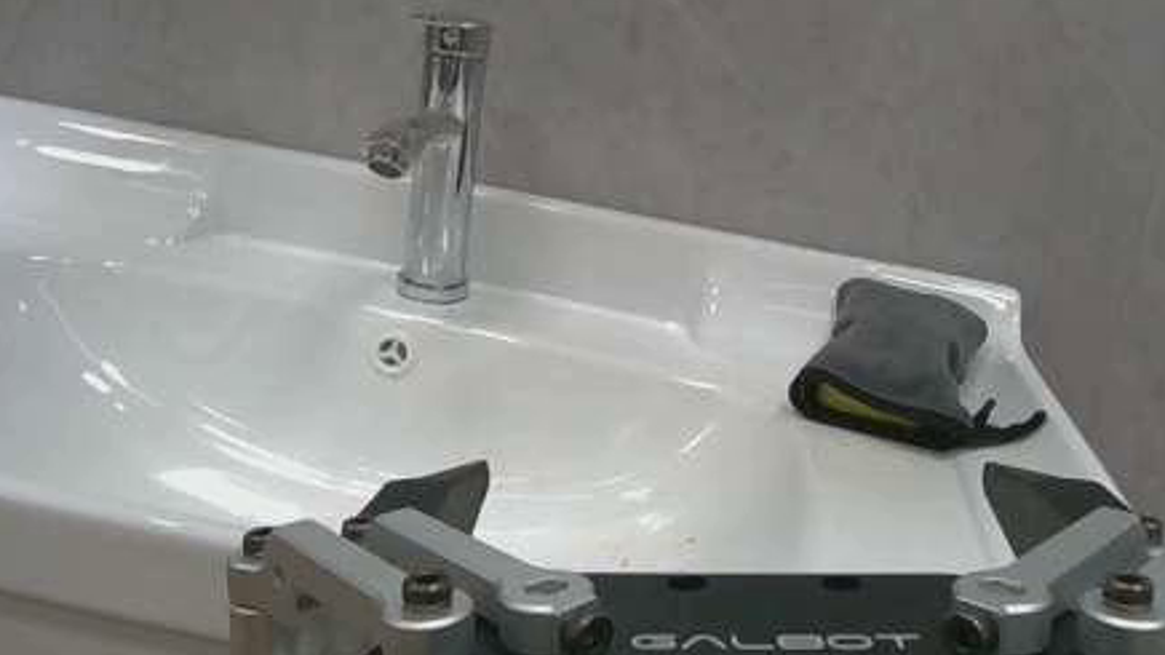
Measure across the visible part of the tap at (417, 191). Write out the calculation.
Physical size ≈ 19.1 cm
Edges: (408, 296), (434, 16)
Size in pixels = √((434 − 408)² + (296 − 16)²) = 281 px
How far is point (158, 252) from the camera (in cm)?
71.4
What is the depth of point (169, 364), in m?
0.66
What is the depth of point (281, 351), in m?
0.67
